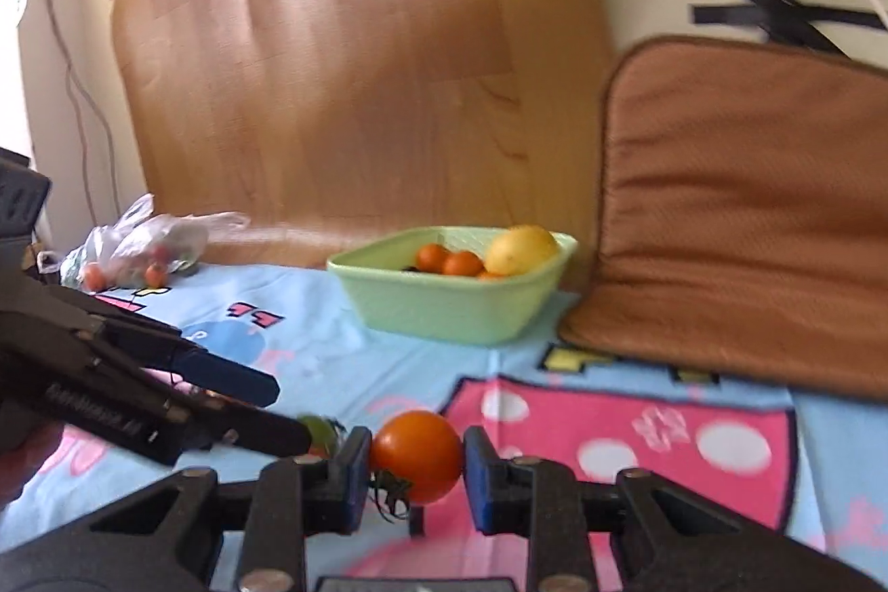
Q: Say the depth of the orange tomato at column 417, row 445.
A: 5 in
Q: I'd like to know the width of the orange tomato at column 417, row 445.
A: 1 in
Q: Next, the distance between the yellow fruit at column 519, row 249 and the orange tomato at column 417, row 445.
A: 12 in
